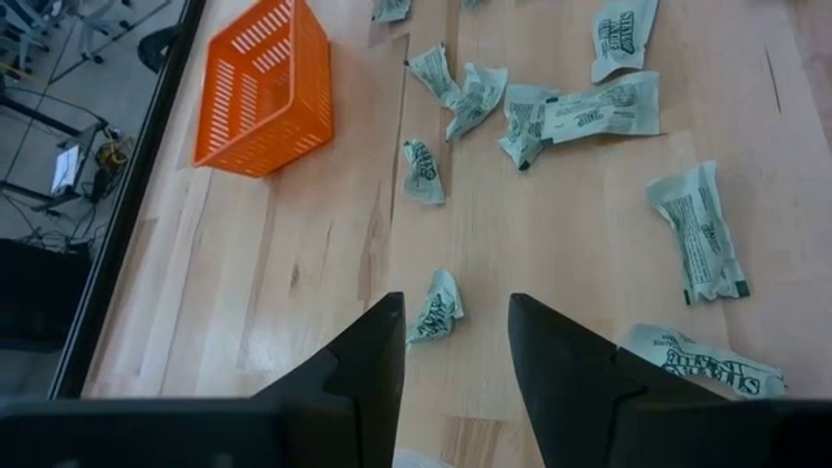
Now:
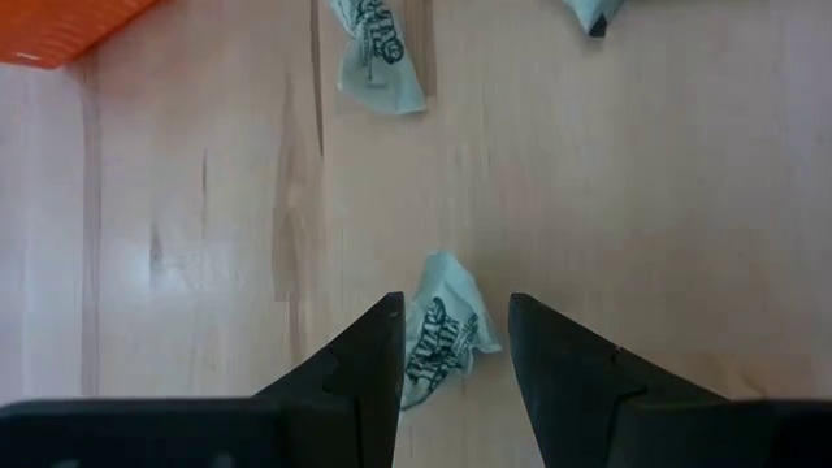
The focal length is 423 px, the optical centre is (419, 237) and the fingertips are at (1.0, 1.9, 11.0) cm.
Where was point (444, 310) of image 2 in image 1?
[440, 299]
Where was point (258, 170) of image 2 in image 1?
[356, 233]
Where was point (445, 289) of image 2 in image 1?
[443, 289]
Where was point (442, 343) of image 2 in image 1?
[438, 317]
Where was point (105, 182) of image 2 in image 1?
[273, 239]
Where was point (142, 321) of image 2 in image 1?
[282, 312]
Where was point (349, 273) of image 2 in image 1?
[397, 284]
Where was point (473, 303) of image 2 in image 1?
[454, 295]
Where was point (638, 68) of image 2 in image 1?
[542, 186]
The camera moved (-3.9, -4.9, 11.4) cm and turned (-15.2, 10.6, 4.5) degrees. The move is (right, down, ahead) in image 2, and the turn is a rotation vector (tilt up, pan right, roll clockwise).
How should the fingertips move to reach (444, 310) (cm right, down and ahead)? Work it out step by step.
Same point in image 1: (440, 299)
Lens distortion: small
Corrected for the turn = (440, 299) rotated by (15.2, -10.6, -4.5) degrees = (361, 187)
Disparity in y = 187 - 310 = -123 px
Pixels from centre = 187 - 237 = -50 px
Depth = (focal length · move down - pixels from centre · move ahead) / disparity = (423 · (-4.9) - (-50) · 11.4) / (-123) = (-2072.7 - (-570)) / (-123) = -1502.7 / (-123) = 12.2 cm
Right of the camera = (x - centre x) · depth / focal length = (444 - 419) · 12.2 / 423 = 0.7 cm
Down from the camera = (y - centre y) · depth / focal length = (310 - 237) · 12.2 / 423 = 2.1 cm
From the fingertips = (right, down, depth) - fingertips = (0.7, 2.1, 12.2) - (1.0, 1.9, 11.0) = (-0.3, 0.2, 1.2) cm
Would closing now pinch that exact spot? maybe
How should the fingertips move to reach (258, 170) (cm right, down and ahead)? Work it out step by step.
Same point in image 1: (356, 233)
Lens distortion: small
Corrected for the turn = (356, 233) rotated by (15.2, -10.6, -4.5) degrees = (263, 123)
Disparity in y = 123 - 170 = -47 px
Pixels from centre = 123 - 237 = -114 px
Depth = (focal length · move down - pixels from centre · move ahead) / disparity = (423 · (-4.9) - (-114) · 11.4) / (-47) = (-2072.7 - (-1299.6)) / (-47) = -773.1 / (-47) = 16.4 cm
Right of the camera = (x - centre x) · depth / focal length = (258 - 419) · 16.4 / 423 = -6.2 cm
Down from the camera = (y - centre y) · depth / focal length = (170 - 237) · 16.4 / 423 = -2.6 cm
From the fingertips = (right, down, depth) - fingertips = (-6.2, -2.6, 16.4) - (1.0, 1.9, 11.0) = (-7.2, -4.5, 5.4) cm
Would closing now pinch that exact spot? no
